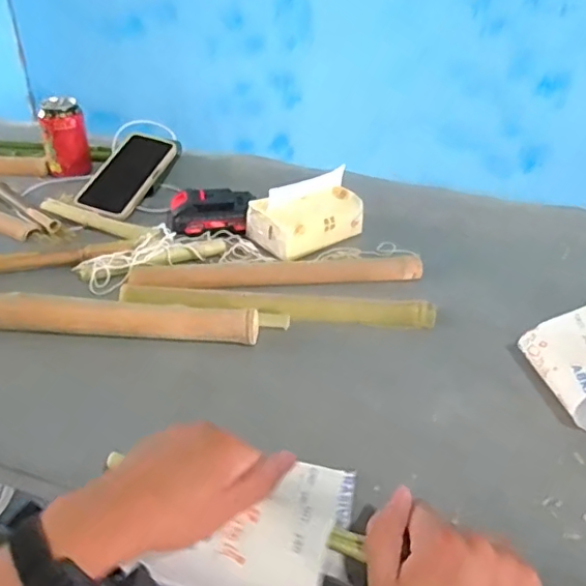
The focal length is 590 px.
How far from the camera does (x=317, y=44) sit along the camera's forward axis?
1.319 m

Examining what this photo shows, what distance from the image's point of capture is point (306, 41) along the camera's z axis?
1326mm

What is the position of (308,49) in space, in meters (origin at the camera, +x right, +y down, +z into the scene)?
(0.035, -0.565, 1.334)

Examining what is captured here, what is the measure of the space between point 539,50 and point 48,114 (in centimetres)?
93.9

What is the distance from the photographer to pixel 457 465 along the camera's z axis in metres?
0.484

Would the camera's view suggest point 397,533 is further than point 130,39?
No

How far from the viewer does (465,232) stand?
0.793 metres

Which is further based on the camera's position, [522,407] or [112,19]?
[112,19]

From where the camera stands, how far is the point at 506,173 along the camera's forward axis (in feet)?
4.308

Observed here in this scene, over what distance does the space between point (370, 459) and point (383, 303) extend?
0.659ft

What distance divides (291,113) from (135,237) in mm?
814

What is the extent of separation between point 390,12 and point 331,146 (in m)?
0.334

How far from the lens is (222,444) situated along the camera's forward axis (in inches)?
16.18

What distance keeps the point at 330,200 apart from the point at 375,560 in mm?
470

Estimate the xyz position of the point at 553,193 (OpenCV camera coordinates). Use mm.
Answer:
(589, -226, 1308)

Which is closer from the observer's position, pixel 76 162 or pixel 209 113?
pixel 76 162

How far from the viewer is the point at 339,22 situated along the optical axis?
127.2cm

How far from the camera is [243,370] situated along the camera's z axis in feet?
1.872

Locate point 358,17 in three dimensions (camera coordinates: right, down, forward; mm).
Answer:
(143, -600, 1248)

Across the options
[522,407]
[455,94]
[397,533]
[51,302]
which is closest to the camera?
[397,533]

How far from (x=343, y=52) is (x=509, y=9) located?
0.361m

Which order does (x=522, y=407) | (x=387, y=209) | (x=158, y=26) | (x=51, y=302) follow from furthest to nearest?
(x=158, y=26), (x=387, y=209), (x=51, y=302), (x=522, y=407)

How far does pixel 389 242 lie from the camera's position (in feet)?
2.523
